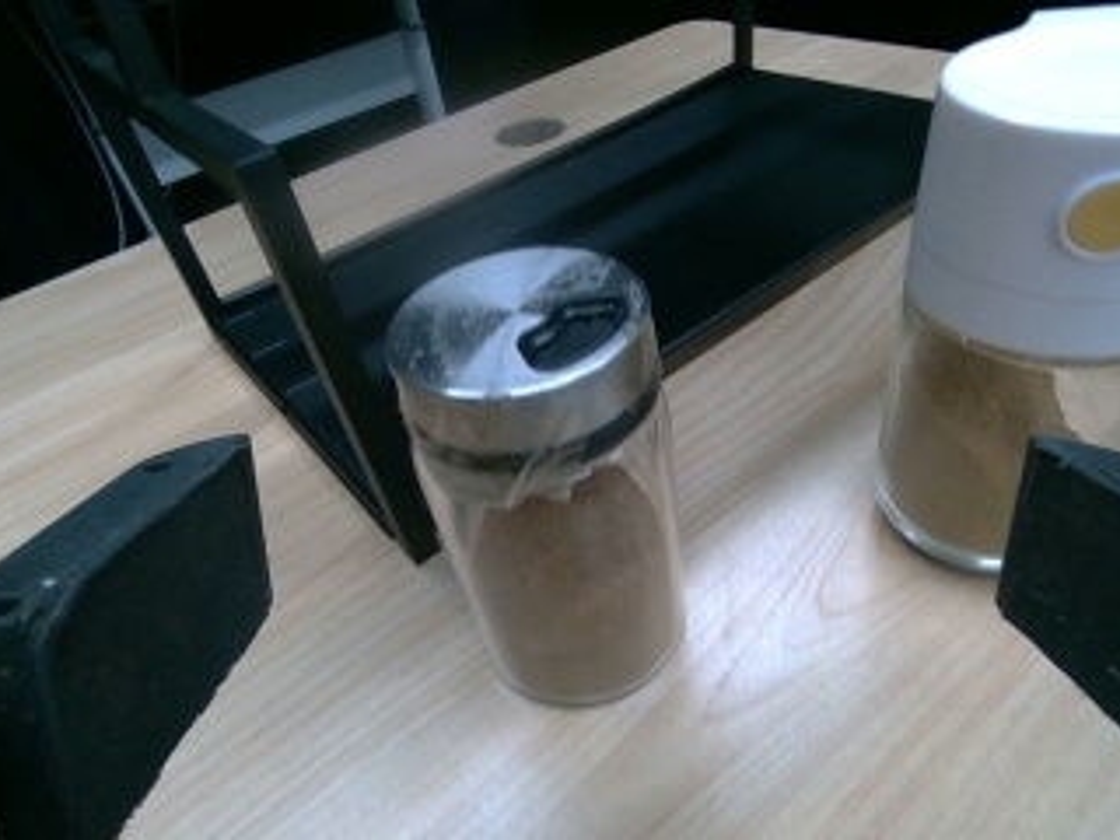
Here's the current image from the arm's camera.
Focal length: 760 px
**Question:** For a two-finger grasp, how wide is the silver-capped jar seen at (x=523, y=358)? Tell me briefly.
**Answer:** 0.049 m wide.

**Question:** how long is the silver-capped jar seen at (x=523, y=358)
Tell me briefly.
**Answer:** Roughly 0.110 m.

